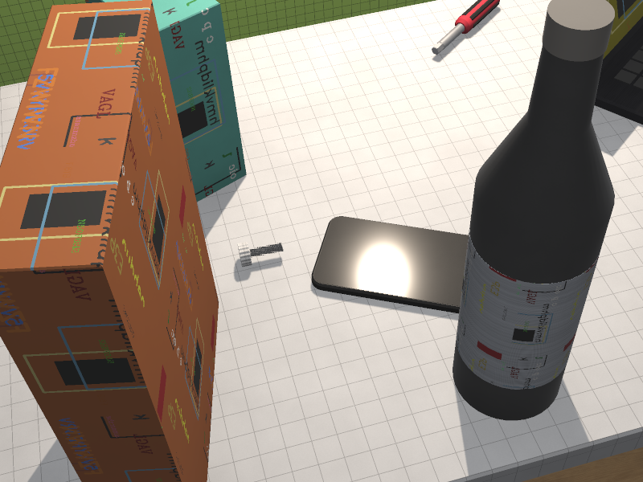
Need depth of the phone at <392, 263> from the camera. Reply in plain English.
Answer:
The phone at <392, 263> sits about 67.9 cm away.
Please tell me the depth of the bottle at <537, 227> as seen from the camera. Reply in plain English.
Answer:
Close to 45.1 cm.
Going by depth from the camera, is the screwdriver at <467, 22> the nearer one relative to the bolt at <255, 251>? (yes/no)
Answer:
no
How far back from the lens is point <116, 308>? Reply in plain English.
Answer:
That's 36.3 cm.
How much more distant than point <575, 327> is point <351, 115>? Reply in plain English.
Answer:
Just about 27.9 cm.
